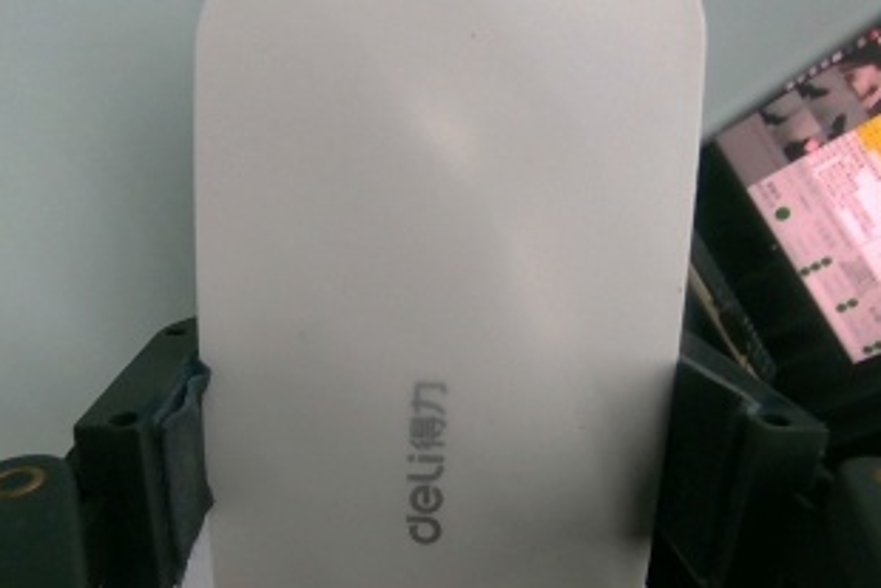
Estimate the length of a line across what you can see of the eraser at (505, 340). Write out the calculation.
Physical span: about 6.4 cm
Edges: (200, 340), (677, 340)
Span in the image = 677 - 200 = 477 px
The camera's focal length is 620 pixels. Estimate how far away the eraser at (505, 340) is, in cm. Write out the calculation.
Distance from the camera = focal length * physical span / span in the image = 620 * 6.4 / 477 = 8.3 cm
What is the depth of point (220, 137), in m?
0.08
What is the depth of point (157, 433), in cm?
7.0
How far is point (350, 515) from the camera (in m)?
0.09
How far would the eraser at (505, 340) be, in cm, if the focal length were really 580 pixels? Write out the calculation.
Distance from the camera = focal length * physical span / span in the image = 580 * 6.4 / 477 = 7.8 cm
